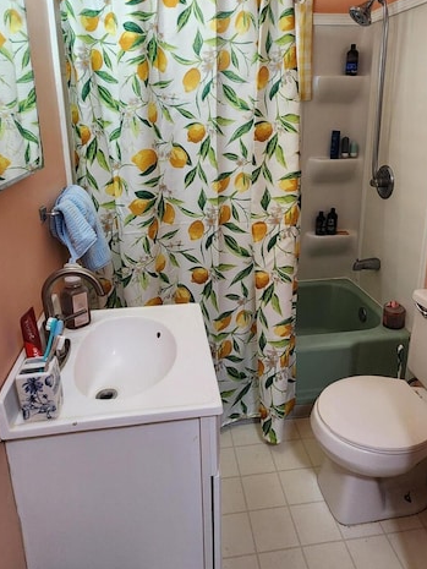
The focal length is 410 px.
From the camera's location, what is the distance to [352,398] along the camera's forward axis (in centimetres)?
159

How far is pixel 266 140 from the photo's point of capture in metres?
1.62

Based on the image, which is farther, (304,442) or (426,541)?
(304,442)

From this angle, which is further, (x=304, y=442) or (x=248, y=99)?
(x=304, y=442)

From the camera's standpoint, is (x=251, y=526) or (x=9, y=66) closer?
(x=9, y=66)

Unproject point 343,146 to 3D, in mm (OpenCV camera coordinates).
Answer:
(771, -833, 2329)

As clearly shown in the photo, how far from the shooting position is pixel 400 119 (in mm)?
1914

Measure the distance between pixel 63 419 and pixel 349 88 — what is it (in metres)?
2.17

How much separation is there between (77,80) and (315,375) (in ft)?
5.42

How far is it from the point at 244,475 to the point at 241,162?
4.35 feet

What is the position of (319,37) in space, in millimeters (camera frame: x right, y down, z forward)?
(594, -1384, 2109)

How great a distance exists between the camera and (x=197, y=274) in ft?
5.87

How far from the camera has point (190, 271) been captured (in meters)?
1.78

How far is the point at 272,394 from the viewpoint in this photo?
191cm

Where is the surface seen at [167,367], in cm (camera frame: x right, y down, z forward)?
(-13, 23, 123)

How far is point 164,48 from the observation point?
57.7 inches

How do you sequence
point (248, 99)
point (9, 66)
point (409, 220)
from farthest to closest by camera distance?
point (409, 220) → point (248, 99) → point (9, 66)

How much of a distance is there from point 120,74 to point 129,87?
56 mm

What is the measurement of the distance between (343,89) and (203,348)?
5.92ft

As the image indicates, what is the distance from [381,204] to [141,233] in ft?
4.44

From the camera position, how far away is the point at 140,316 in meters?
1.36

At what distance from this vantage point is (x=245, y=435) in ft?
6.82

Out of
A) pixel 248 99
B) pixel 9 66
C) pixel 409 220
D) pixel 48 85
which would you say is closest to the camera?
pixel 9 66
